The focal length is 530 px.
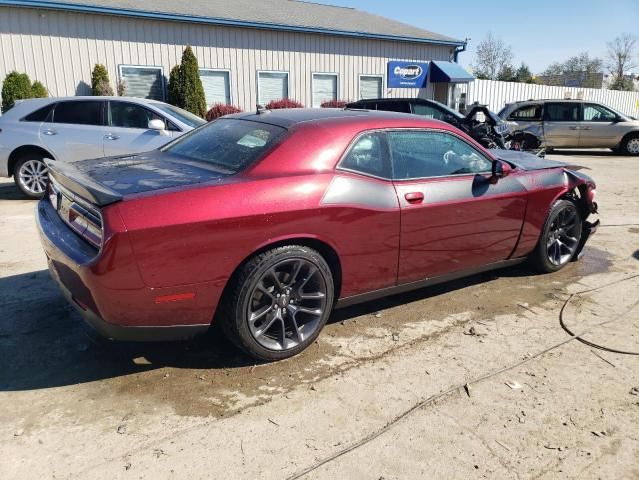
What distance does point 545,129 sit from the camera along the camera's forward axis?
1591 cm

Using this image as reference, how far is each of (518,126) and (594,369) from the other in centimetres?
1396

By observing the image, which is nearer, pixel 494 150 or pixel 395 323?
pixel 395 323

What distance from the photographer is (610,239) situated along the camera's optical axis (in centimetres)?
646

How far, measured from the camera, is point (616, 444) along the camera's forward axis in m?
2.67

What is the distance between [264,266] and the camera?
10.2 feet

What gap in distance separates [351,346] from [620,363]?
174 centimetres

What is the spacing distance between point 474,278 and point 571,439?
2440mm

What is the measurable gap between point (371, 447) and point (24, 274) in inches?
146

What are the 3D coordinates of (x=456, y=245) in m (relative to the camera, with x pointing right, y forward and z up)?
(1.05, 4.09, -0.04)

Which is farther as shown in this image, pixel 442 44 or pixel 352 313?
pixel 442 44

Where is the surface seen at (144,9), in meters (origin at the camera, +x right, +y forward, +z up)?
(-4.70, 14.34, 6.18)

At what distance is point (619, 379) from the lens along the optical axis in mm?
3271

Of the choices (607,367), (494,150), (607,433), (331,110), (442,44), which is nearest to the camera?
(607,433)

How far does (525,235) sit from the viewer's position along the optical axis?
15.3ft

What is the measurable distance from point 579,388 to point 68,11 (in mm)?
14287

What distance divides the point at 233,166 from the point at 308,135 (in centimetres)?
54

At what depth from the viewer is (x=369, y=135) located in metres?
3.73

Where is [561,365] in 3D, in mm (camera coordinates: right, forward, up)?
(1554, 3428, -804)

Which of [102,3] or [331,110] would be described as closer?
[331,110]

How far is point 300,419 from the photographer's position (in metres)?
2.80

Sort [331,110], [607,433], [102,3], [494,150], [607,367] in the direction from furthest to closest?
1. [102,3]
2. [494,150]
3. [331,110]
4. [607,367]
5. [607,433]

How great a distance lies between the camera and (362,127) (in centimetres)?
372
